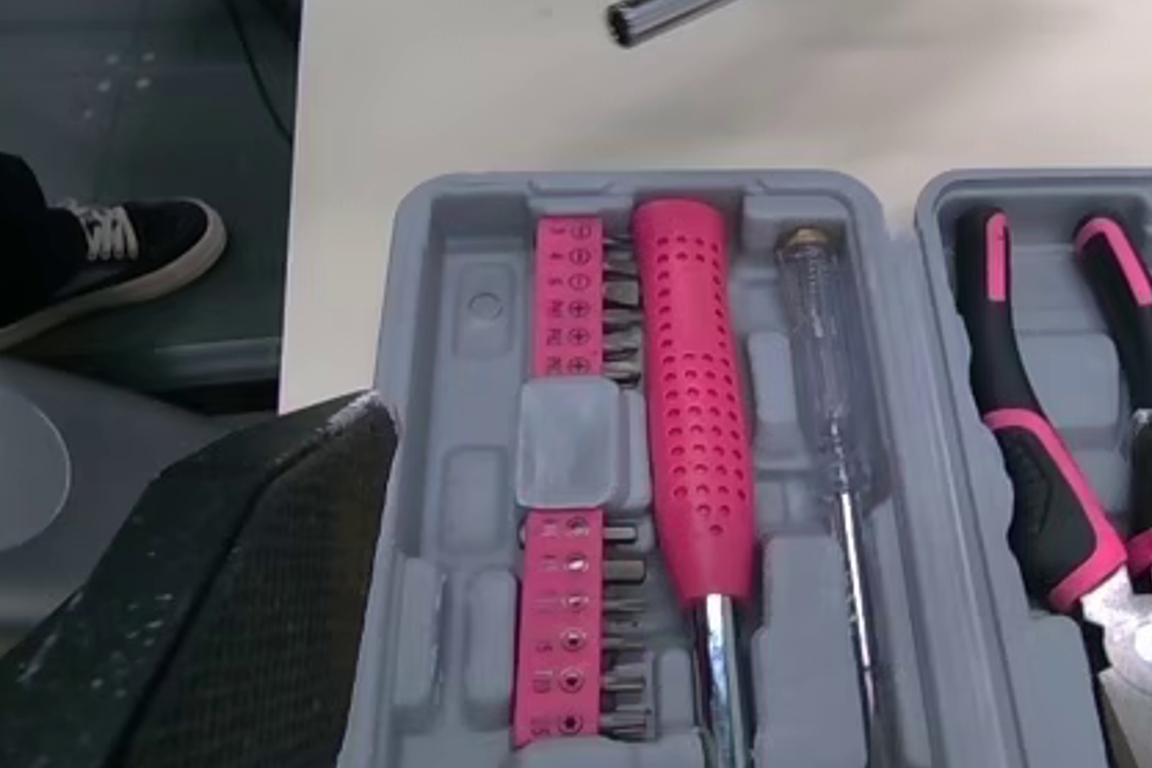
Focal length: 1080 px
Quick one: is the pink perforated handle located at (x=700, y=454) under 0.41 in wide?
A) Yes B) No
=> B)
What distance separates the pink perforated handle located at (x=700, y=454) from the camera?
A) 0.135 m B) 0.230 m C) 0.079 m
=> B)
